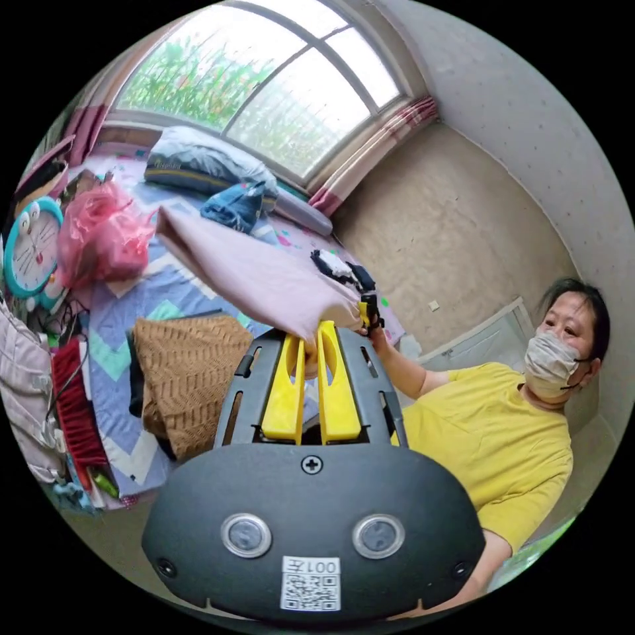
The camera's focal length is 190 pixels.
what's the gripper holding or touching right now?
it's gripping a piece of pale pinkish fabric between its yellow fingers.
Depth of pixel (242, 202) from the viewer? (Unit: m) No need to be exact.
0.8 m
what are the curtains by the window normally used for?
they're used to block light and give privacy.
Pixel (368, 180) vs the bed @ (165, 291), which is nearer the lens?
The bed @ (165, 291)
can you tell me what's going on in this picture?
a person in a yellow top and a face mask is beside a bed covered with clothes and other items, with a yellow-fingered gripper in the foreground and a big window behind the bed.
